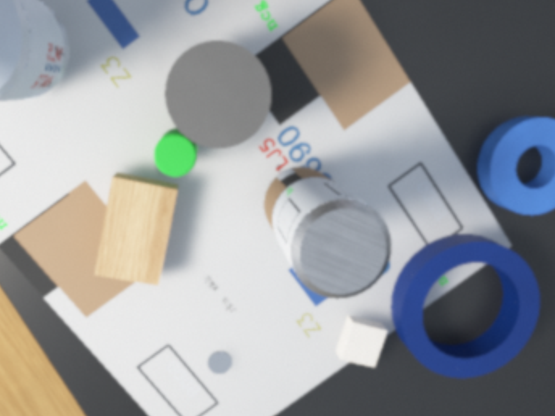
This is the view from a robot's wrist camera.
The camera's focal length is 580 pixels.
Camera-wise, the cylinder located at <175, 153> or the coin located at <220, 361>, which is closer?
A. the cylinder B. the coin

A

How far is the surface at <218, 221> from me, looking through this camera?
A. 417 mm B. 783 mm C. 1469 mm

A

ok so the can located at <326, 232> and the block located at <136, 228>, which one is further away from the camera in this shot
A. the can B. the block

B

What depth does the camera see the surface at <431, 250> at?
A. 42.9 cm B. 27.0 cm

A

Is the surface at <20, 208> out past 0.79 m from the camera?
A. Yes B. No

B

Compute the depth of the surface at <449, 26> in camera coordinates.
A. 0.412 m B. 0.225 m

A

